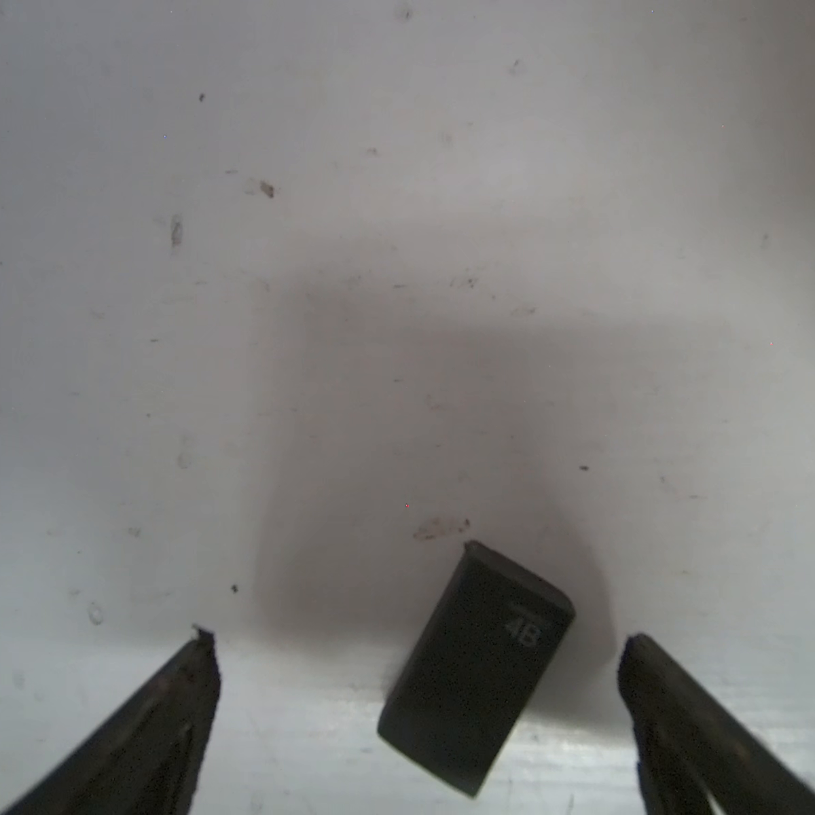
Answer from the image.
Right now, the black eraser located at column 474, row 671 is 1.4 cm from the gripper tips.
